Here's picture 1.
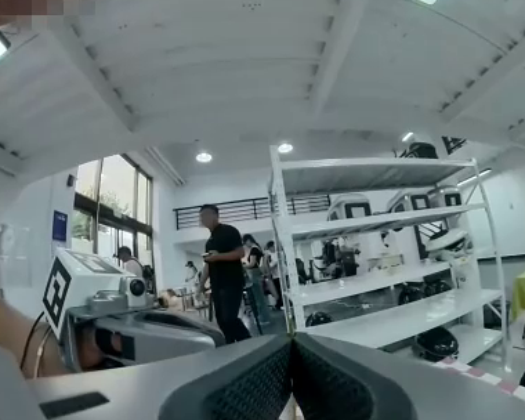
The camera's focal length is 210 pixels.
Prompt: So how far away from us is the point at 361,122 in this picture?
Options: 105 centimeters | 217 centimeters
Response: 217 centimeters

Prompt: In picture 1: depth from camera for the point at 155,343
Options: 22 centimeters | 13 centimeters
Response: 13 centimeters

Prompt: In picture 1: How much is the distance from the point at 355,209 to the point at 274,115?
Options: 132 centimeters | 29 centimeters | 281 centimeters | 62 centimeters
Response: 132 centimeters

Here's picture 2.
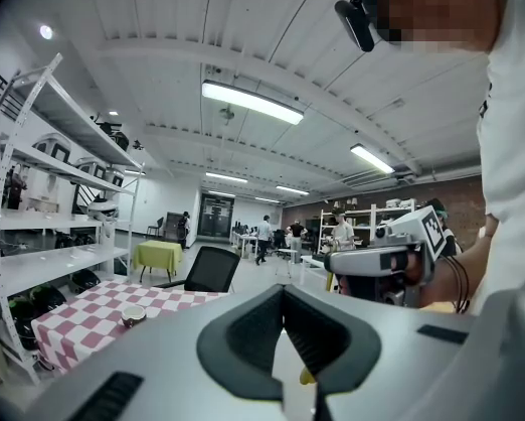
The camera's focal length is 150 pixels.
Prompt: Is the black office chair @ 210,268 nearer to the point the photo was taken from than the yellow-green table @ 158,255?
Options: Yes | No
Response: Yes

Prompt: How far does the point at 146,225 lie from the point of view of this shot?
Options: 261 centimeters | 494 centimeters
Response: 494 centimeters

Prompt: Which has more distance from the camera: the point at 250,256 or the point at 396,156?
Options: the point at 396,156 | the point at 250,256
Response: the point at 250,256

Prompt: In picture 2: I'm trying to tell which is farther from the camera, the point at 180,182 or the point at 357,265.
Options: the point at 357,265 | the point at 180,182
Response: the point at 180,182

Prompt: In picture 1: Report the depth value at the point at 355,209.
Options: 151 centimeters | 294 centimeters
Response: 151 centimeters

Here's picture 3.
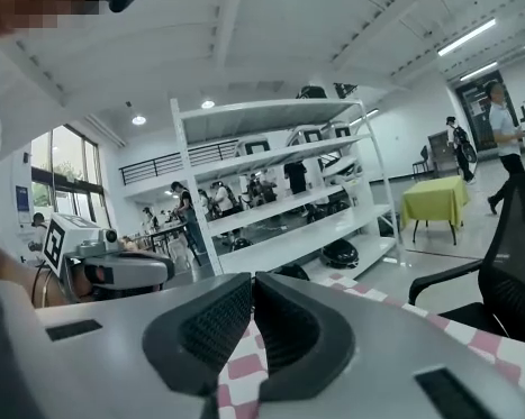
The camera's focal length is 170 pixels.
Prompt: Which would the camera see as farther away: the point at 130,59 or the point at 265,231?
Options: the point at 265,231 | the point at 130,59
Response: the point at 265,231

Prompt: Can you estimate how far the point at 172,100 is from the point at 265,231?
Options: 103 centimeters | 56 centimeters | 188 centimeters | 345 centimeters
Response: 345 centimeters

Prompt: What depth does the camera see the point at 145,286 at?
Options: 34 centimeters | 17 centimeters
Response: 17 centimeters

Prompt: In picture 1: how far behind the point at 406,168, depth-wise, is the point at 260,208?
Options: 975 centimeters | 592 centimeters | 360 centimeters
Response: 592 centimeters

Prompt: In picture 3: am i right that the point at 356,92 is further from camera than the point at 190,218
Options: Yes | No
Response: Yes

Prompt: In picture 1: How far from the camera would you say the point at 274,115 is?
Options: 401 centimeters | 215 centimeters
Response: 215 centimeters

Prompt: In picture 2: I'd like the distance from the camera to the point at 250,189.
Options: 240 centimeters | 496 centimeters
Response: 496 centimeters

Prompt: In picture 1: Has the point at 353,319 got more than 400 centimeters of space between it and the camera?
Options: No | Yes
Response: No

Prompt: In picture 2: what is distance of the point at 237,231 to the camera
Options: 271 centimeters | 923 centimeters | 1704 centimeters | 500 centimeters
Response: 500 centimeters

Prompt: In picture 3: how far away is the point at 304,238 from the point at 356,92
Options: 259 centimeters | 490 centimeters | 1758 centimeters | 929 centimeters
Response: 490 centimeters

